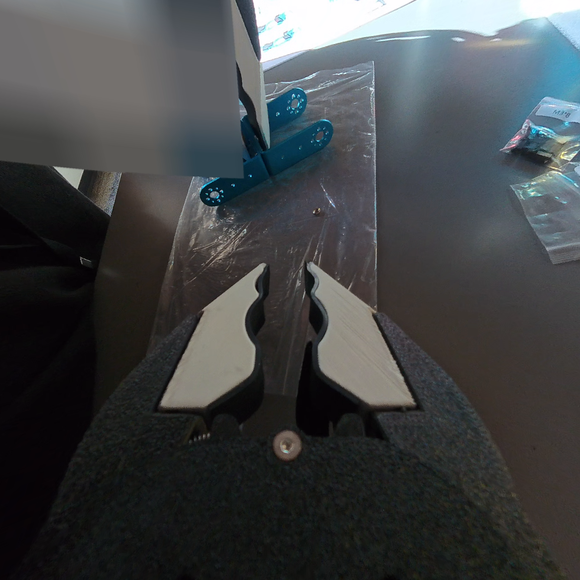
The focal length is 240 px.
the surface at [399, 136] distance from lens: 205 millimetres.
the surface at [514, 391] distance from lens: 129 millimetres.
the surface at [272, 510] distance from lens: 43 millimetres.
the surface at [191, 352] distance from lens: 78 millimetres.
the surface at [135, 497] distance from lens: 44 millimetres.
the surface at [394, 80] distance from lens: 227 millimetres.
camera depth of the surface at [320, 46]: 271 millimetres.
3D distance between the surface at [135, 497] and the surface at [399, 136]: 261 millimetres.
